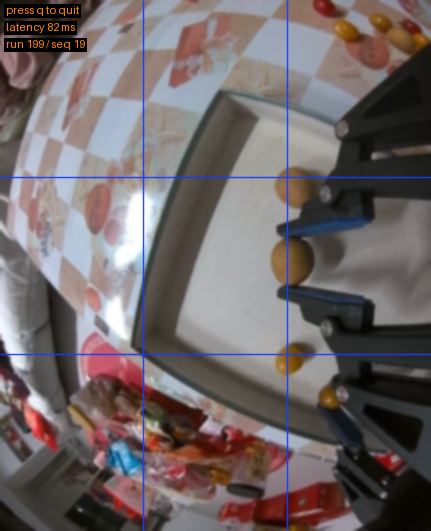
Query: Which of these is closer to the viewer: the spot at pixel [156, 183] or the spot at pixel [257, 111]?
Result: the spot at pixel [257, 111]
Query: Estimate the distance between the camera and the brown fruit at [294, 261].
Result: 10.7 cm
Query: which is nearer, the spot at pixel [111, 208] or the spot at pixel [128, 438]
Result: the spot at pixel [111, 208]
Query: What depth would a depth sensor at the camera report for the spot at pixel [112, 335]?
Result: 23.2 cm
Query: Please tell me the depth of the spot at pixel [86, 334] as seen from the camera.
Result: 111.8 cm
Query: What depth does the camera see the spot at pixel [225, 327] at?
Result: 17.4 cm
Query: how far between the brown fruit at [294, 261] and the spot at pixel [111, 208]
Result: 17.2 cm
